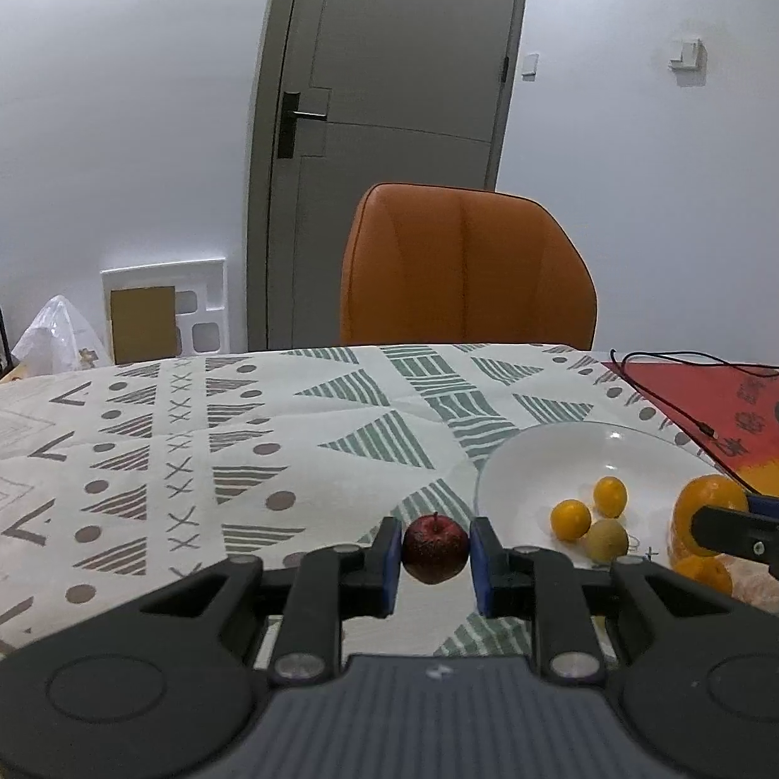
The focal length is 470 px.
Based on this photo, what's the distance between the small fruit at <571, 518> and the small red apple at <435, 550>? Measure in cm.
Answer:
16.1 centimeters.
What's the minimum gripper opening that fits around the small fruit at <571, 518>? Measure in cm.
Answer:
2.6 centimeters.
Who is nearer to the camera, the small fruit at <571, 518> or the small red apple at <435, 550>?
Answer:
The small red apple.
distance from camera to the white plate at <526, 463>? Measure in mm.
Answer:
299 millimeters.
